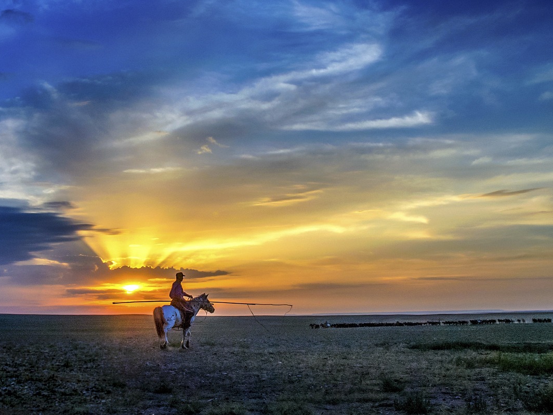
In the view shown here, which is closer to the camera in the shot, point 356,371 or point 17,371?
point 17,371

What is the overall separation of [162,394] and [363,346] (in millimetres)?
22241

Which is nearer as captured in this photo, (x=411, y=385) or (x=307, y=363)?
(x=411, y=385)

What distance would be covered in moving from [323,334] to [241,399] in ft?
144

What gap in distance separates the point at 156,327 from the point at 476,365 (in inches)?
618

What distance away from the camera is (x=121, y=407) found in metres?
14.7

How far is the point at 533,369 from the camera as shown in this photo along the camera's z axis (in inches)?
855

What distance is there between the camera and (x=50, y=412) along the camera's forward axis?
1387 cm

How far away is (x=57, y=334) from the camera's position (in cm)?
4976

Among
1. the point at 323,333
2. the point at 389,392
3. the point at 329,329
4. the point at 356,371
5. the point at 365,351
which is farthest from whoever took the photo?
the point at 329,329

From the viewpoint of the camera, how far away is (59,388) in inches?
649

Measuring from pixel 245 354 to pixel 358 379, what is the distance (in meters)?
9.44

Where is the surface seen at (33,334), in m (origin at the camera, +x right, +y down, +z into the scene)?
(-22.36, 11.70, 48.98)

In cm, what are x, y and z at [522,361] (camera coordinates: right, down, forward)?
(1083, 681, 2378)

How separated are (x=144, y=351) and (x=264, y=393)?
12050 mm

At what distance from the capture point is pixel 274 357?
27512mm

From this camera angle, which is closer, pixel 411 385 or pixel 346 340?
pixel 411 385

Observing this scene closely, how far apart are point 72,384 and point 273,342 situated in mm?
24479

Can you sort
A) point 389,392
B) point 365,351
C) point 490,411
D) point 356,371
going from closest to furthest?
point 490,411 → point 389,392 → point 356,371 → point 365,351

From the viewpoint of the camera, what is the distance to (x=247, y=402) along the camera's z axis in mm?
15894

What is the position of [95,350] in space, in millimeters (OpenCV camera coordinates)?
(-9457, 7463, 27886)

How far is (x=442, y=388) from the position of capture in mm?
18345

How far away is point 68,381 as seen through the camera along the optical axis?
17.7m
